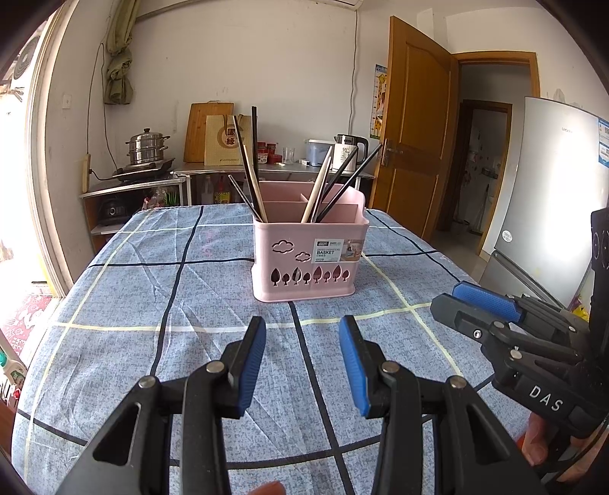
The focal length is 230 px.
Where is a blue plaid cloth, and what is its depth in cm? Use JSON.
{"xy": [176, 269], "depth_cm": 34.2}
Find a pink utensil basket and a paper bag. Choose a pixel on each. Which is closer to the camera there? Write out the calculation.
Pink utensil basket: pixel (301, 262), depth ≈ 29.1 cm
Paper bag: pixel (220, 136), depth ≈ 117.2 cm
Comparison: 29.1 < 117.2
Answer: pink utensil basket
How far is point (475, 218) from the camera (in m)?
3.062
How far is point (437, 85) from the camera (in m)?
1.127
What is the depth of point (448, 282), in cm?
37.7
